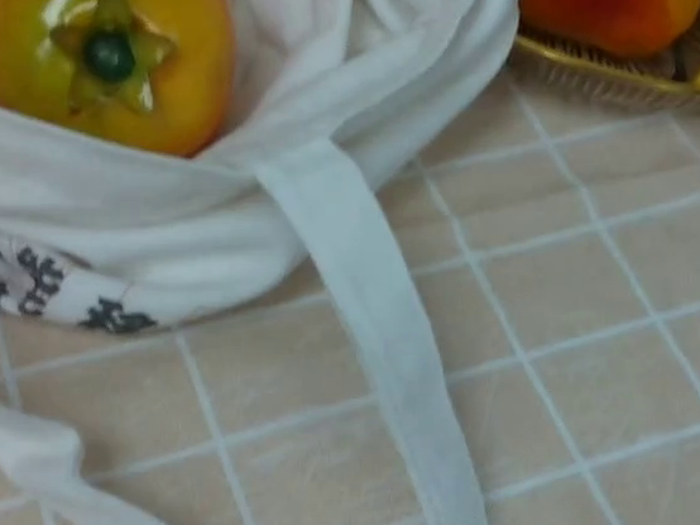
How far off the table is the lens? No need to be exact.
About 28 cm
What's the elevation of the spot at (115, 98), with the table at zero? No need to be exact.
About 6 cm
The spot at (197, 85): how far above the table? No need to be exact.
About 5 cm
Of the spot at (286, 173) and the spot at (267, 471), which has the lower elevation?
The spot at (267, 471)
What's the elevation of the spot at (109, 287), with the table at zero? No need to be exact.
About 2 cm
